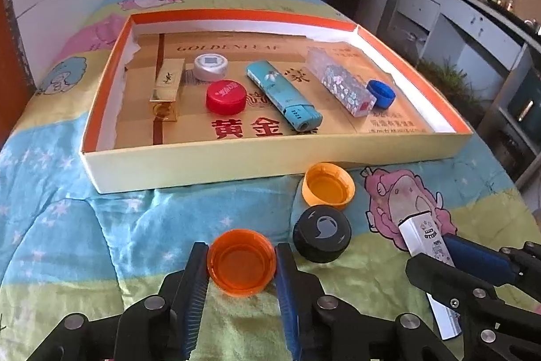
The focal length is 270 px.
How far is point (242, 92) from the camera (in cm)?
19.2
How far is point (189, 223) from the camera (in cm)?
13.5
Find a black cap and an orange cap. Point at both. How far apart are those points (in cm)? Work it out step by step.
Black cap: pixel (320, 231), depth ≈ 13.1 cm
Orange cap: pixel (242, 256), depth ≈ 12.0 cm
Gap in the image plane ≈ 4.0 cm
Depth gap = 13.1 - 12.0 = 1.1 cm
Straight-line distance = √(gap in the image plane² + depth gap²) = √(4.0² + 1.1²) = 4.1 cm
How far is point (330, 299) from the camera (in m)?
0.08
